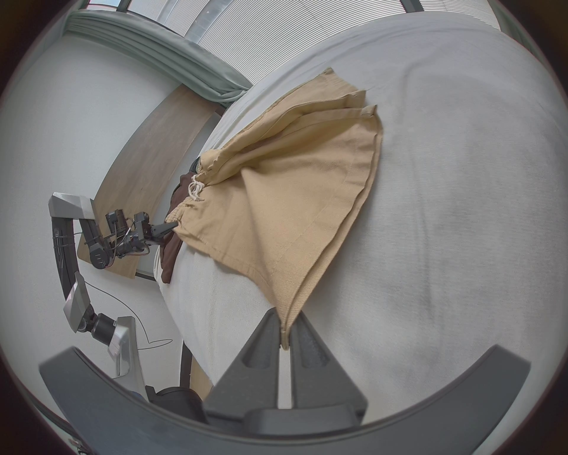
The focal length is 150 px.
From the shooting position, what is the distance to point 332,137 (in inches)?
6.13

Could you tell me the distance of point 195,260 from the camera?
30.7 cm

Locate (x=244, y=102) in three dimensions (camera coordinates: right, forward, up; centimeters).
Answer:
(-23.3, 72.3, 73.4)

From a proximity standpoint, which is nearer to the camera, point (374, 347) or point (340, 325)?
point (374, 347)

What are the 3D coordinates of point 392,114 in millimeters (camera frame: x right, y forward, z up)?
(118, 120, 123)

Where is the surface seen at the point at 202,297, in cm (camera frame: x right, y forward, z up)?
(-14.3, 23.7, -12.1)

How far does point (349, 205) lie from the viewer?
0.117 meters

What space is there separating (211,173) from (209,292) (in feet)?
0.798

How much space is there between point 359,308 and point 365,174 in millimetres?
107

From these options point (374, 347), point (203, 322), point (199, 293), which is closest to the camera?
point (374, 347)

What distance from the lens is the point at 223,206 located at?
264 mm

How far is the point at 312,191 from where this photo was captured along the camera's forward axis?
15.0 cm

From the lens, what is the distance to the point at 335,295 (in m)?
0.108

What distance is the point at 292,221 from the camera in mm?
143

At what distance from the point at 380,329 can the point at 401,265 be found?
0.147 ft

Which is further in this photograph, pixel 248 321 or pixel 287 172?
pixel 287 172

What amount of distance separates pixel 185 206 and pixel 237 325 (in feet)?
1.116

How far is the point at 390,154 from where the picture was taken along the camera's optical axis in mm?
113

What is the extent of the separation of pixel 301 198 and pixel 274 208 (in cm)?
3.0

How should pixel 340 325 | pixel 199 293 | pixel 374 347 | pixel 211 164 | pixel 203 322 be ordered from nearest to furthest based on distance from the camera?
pixel 374 347, pixel 340 325, pixel 203 322, pixel 199 293, pixel 211 164

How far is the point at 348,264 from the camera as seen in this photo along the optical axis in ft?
0.362

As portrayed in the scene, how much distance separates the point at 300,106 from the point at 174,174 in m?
1.049

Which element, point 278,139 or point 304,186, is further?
point 278,139
